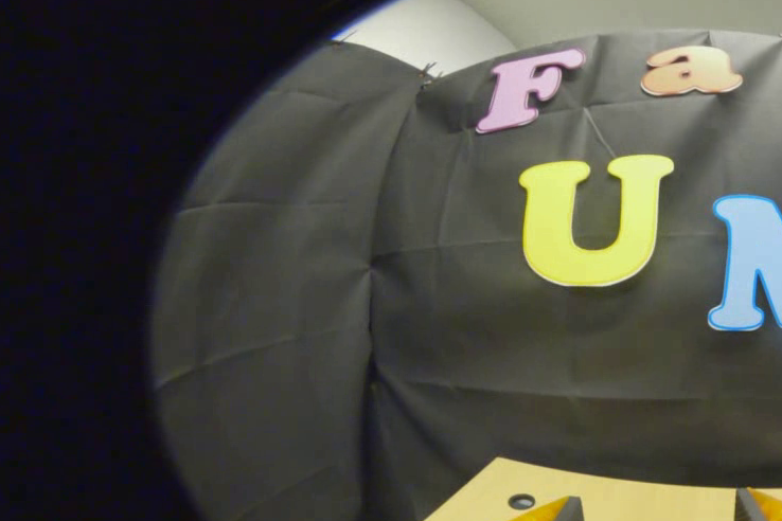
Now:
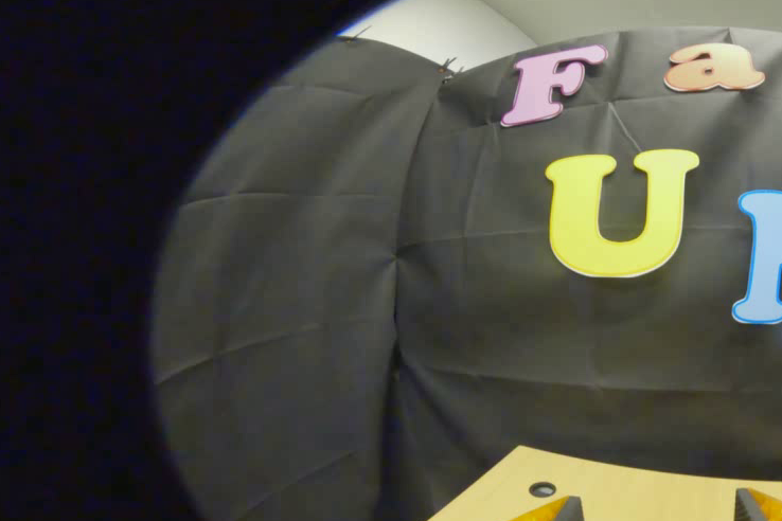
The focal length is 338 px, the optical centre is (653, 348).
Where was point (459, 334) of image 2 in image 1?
[434, 344]
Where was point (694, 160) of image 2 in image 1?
[669, 165]
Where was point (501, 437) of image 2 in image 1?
[479, 449]
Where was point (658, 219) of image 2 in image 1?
[632, 227]
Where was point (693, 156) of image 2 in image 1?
[668, 161]
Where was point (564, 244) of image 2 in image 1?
[538, 252]
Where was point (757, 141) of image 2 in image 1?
[733, 145]
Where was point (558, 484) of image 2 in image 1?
[538, 496]
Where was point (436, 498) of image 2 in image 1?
[417, 509]
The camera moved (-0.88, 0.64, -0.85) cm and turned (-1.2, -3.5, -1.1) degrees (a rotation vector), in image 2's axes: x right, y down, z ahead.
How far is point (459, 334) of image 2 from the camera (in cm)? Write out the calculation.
In image 1: (434, 344)
Lens distortion: too large to triangulate
Depth by eye ≈ 78.1 cm
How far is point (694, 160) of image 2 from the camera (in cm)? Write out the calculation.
In image 1: (669, 165)
Lens distortion: too large to triangulate
Depth by eye ≈ 64.1 cm
